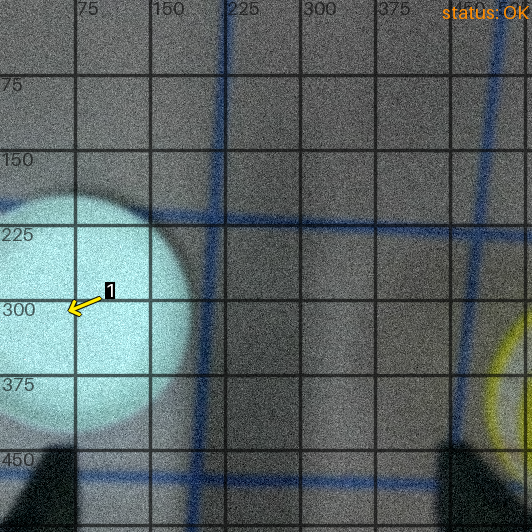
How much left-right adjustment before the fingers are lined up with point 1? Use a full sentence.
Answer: Taken left-right from the claw, point 1 is located 133 mm left.
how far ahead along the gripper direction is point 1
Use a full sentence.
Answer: The fingertips would come level with point 1 after a forward move of 352 mm.
